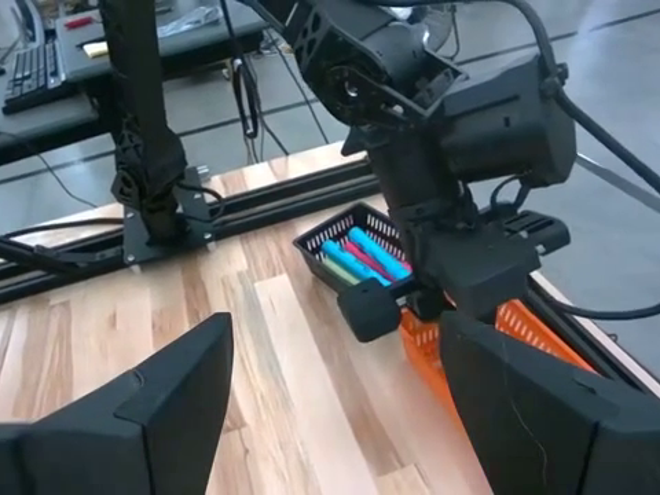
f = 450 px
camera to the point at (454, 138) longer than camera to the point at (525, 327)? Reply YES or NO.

NO

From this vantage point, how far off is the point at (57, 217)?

217.9 cm

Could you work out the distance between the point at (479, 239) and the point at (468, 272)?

3.0 cm

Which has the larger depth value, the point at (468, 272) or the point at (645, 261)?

the point at (645, 261)

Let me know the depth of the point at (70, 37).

98.5 cm

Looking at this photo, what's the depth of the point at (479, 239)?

31.7 cm

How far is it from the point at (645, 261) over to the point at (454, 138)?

175.6 cm

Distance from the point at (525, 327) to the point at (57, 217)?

237.6 cm

